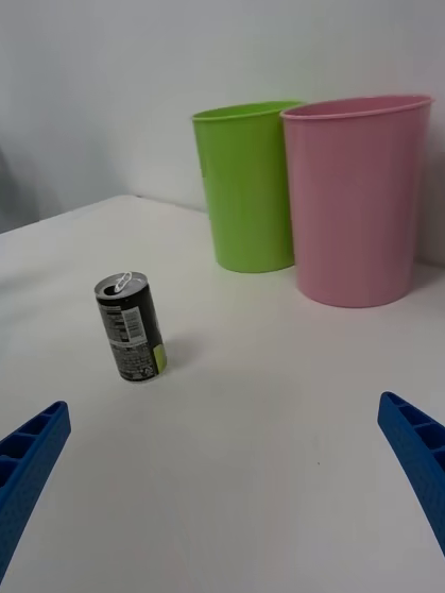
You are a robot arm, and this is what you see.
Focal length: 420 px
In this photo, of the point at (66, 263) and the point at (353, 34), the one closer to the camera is the point at (353, 34).
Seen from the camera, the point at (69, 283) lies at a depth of 68 centimetres.
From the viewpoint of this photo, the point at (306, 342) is 46 centimetres away.
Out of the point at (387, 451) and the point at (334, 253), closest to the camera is the point at (387, 451).
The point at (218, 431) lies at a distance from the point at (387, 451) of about 14 centimetres.
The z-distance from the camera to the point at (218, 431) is 36 centimetres.
